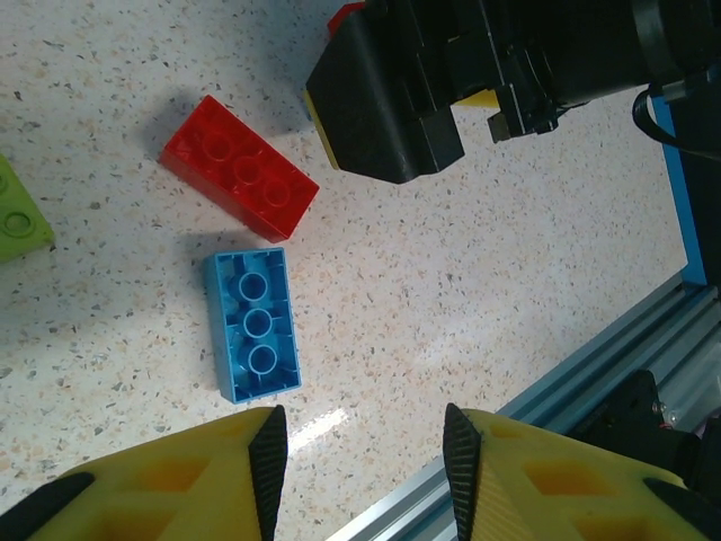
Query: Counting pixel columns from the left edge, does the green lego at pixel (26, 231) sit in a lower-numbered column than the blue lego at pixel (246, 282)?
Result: yes
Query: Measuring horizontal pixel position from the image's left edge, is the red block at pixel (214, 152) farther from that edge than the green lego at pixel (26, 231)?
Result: yes
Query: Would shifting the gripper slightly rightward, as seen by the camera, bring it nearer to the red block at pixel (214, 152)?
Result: no
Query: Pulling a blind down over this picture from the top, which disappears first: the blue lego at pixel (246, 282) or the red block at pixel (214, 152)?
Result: the red block
